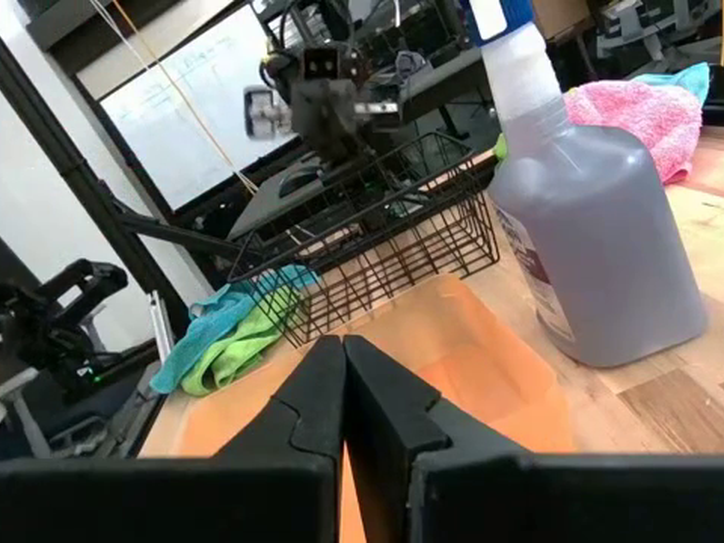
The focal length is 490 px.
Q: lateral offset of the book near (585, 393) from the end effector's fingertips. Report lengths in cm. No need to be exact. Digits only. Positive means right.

not in view

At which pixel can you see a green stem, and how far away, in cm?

green stem not visible

